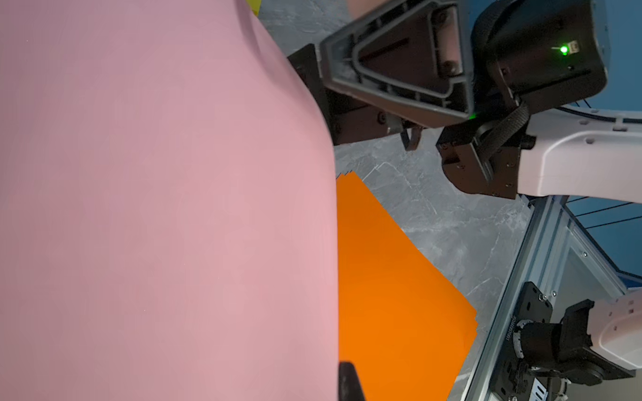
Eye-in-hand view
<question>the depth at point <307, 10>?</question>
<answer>Its depth is about 0.522 metres.</answer>
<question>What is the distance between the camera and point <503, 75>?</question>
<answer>Depth: 0.212 metres.</answer>
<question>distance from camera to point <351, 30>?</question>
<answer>0.121 metres or so.</answer>
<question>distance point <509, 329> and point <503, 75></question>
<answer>Around 0.436 metres, point to point.</answer>
